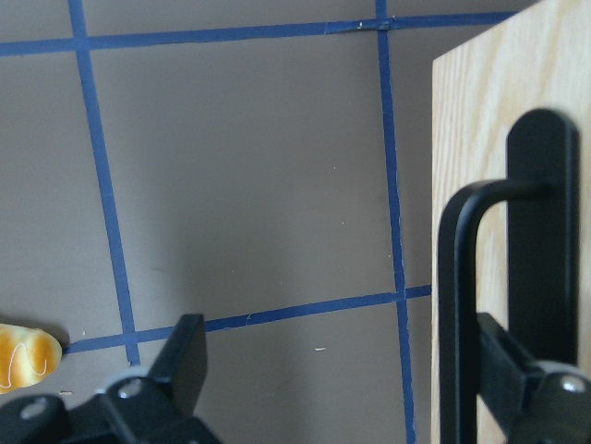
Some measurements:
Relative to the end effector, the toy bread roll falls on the left.
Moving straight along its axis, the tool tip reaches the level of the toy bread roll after fifteen centimetres.
